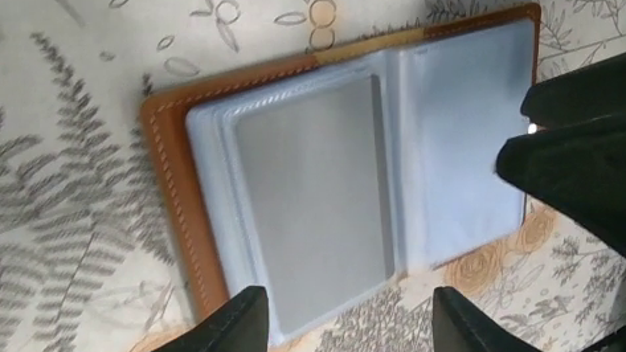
Question: Determine how far the end effector tips are from the holder @ (172, 179).
Answer: 0.066 m

